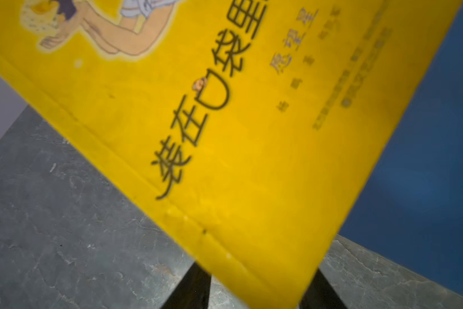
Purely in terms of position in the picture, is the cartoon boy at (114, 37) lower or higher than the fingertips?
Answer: higher
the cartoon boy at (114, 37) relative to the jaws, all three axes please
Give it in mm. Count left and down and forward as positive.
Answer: +59, -93, +30
